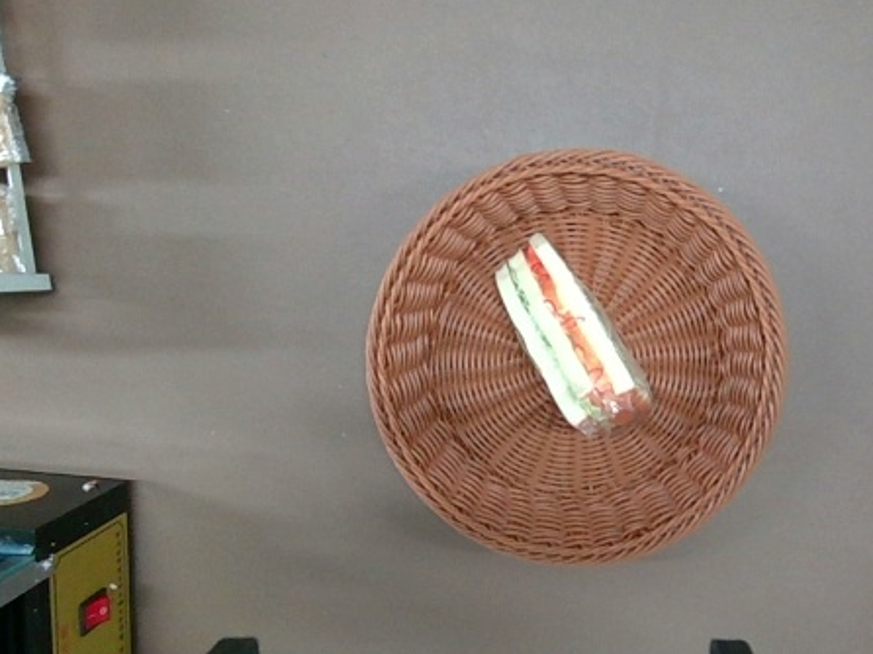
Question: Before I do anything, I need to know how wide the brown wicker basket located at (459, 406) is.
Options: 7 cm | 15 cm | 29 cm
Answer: 29 cm

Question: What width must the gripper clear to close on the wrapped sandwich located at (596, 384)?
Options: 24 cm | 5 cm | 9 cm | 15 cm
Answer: 5 cm

